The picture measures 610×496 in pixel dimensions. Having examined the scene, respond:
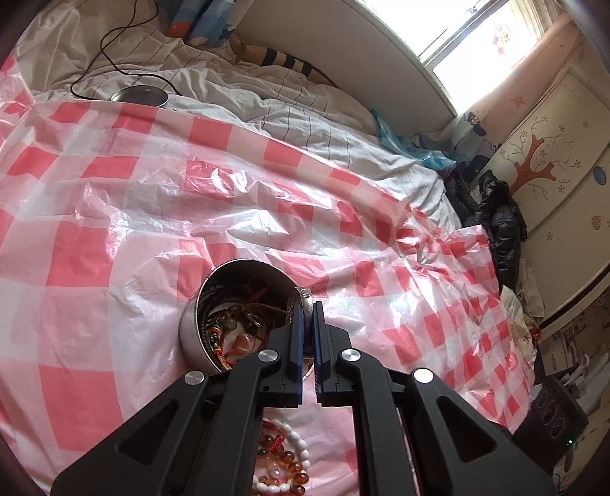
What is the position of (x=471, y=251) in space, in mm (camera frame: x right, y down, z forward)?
(560, 11, 657)

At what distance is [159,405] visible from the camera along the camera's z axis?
0.048 meters

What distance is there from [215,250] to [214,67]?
0.514m

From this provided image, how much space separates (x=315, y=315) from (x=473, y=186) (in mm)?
1355

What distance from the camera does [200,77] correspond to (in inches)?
14.29

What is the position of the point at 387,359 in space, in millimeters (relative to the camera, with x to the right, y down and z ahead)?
(92, 124, 231)

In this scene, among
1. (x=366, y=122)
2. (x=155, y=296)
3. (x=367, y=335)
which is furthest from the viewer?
(x=366, y=122)

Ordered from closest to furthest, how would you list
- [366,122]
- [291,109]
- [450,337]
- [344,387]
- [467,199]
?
[344,387] < [450,337] < [291,109] < [366,122] < [467,199]

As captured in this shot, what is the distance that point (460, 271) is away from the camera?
0.626m

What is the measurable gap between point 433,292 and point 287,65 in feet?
2.564

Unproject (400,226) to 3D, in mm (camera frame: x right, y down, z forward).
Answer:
(223, -51, 518)

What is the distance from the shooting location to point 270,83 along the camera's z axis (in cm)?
50.4

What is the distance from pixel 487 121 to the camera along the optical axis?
84.1 cm

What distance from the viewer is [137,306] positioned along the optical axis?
130 mm

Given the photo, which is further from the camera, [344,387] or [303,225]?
[303,225]

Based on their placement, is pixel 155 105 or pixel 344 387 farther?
pixel 155 105

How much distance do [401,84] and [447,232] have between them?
2.236ft

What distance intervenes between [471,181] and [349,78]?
86.6 cm

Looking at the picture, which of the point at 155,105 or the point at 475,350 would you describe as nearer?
the point at 155,105

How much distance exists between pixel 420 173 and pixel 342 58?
0.534m

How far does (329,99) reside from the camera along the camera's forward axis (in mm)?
653

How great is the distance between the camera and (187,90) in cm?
33.9

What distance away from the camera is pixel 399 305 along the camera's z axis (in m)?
0.331
